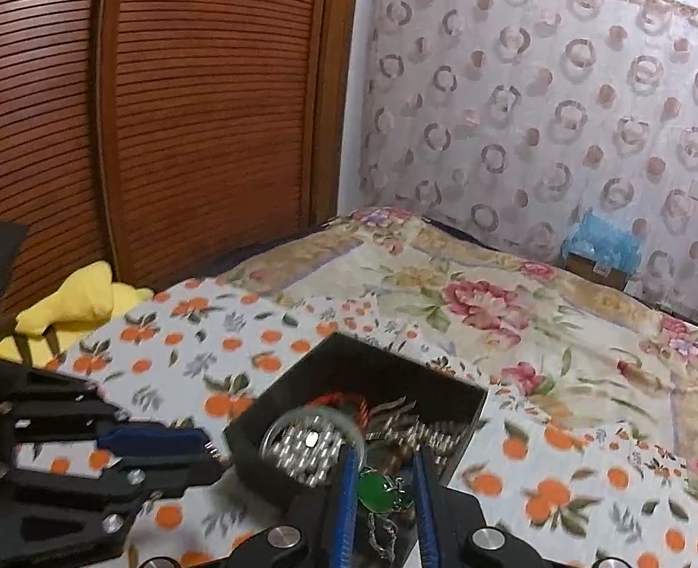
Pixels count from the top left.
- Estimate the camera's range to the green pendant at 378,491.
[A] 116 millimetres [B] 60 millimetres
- [A] 116 millimetres
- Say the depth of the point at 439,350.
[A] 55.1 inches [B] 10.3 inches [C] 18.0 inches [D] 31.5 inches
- [D] 31.5 inches
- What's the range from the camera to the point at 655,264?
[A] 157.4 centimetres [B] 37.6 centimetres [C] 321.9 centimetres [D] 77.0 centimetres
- [A] 157.4 centimetres
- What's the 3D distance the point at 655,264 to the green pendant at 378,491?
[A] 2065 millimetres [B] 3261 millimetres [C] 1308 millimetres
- [A] 2065 millimetres
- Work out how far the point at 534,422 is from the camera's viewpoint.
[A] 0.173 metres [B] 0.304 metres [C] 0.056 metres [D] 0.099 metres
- [B] 0.304 metres
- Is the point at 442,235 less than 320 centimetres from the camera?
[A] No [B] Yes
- [B] Yes
